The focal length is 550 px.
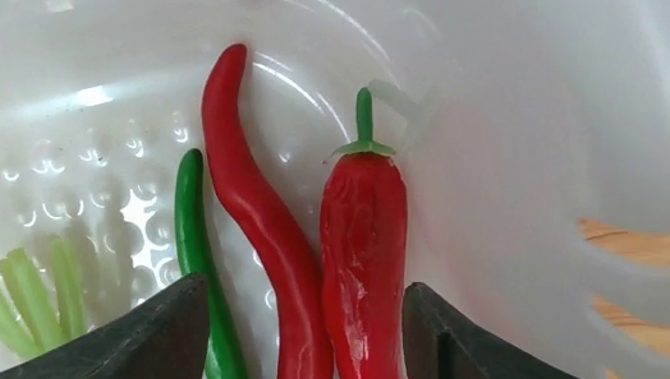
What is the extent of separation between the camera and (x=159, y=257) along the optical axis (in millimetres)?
207

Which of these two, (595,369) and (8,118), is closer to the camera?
(8,118)

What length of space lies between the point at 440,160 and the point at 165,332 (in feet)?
0.415

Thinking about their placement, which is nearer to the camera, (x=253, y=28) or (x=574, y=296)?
(x=253, y=28)

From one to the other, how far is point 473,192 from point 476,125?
0.080 feet

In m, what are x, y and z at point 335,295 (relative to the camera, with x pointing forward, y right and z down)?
(0.184, 0.000, 0.036)

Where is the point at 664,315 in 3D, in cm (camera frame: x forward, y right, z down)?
(22.0, 13.3, 5.1)

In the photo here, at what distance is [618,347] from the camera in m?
0.218

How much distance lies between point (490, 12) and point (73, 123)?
0.155m

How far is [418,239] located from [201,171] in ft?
0.277

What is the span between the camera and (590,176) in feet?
0.691

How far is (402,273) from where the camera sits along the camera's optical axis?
19.3 centimetres

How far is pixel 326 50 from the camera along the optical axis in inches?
7.73

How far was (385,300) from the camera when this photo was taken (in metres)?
0.188

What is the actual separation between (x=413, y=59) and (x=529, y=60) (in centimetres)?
4.2

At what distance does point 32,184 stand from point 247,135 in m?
0.083

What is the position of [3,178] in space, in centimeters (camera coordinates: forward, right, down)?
(20.2, -12.4, -0.4)

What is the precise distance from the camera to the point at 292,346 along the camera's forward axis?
0.192 m

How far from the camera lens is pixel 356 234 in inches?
7.07

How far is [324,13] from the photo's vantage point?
0.196 m
